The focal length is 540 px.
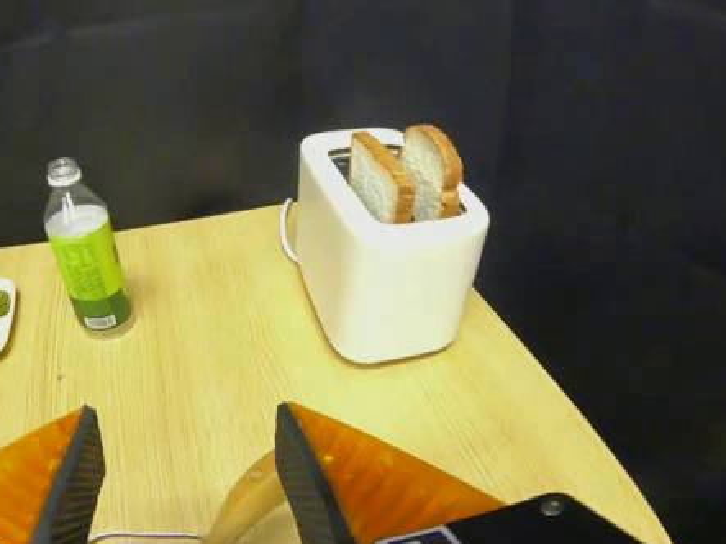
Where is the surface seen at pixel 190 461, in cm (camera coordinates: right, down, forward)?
(-12.1, 17.5, 38.0)

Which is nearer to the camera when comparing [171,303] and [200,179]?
[171,303]

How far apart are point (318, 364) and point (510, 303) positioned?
507mm

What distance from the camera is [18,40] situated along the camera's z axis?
452mm

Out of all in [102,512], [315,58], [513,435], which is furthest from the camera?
[315,58]

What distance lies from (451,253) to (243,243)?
313 millimetres

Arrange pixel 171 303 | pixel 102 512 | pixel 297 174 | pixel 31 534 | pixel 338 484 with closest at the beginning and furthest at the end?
pixel 31 534
pixel 338 484
pixel 102 512
pixel 171 303
pixel 297 174

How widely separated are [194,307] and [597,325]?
23.12 inches

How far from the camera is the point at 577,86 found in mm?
669

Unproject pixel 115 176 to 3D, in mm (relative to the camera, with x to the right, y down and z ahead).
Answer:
(-322, -140, 624)

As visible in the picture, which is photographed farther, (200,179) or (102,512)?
(200,179)

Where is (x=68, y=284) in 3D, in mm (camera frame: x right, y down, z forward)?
(-271, 21, 436)

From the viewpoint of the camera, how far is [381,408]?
17.48 inches

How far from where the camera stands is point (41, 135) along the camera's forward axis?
0.54m

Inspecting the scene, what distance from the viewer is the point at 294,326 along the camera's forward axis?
52.2cm

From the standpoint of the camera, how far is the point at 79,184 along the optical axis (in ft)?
1.32

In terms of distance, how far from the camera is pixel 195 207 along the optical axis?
0.70 m

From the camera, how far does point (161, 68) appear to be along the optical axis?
0.55m

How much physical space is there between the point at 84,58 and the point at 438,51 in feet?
1.60

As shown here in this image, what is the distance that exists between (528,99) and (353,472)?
756mm

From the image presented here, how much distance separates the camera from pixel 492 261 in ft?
2.97

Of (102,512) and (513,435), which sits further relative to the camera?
(513,435)

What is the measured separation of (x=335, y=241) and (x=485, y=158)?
511 mm
